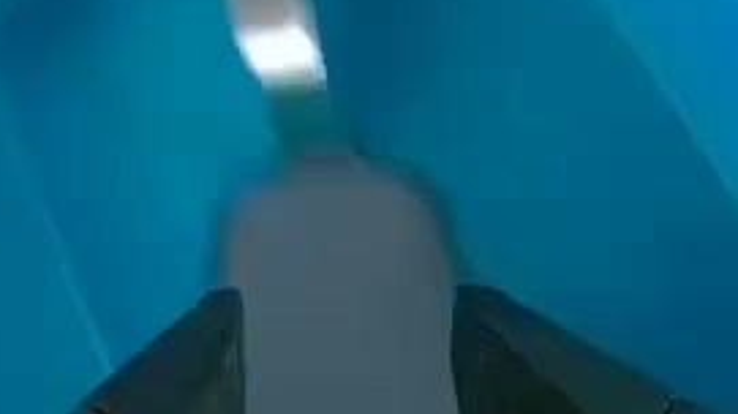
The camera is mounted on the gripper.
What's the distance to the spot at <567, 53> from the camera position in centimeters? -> Roughly 24.2 cm from the viewpoint.
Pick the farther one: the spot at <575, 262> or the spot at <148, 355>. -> The farther one is the spot at <575, 262>.
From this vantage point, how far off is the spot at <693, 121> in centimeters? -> I'd estimate 23.0 cm.
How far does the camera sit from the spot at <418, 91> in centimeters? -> Approximately 24.5 cm.
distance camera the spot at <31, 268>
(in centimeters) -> 24.9 cm or so.
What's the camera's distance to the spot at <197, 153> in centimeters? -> The depth is 25.5 cm.
